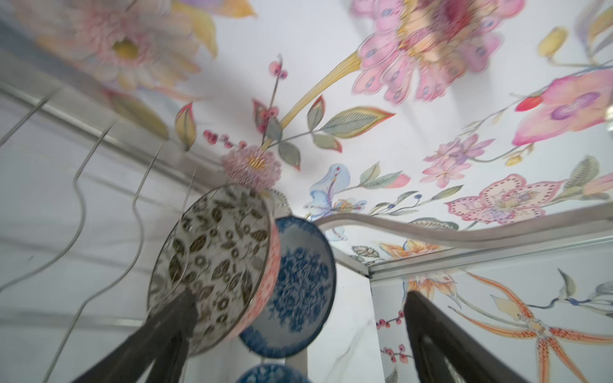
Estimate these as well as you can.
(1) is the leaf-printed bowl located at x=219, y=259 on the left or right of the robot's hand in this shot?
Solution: Left
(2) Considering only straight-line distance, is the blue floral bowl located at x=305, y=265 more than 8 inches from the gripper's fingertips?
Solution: No
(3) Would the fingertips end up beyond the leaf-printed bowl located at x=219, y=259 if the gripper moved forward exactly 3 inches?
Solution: No
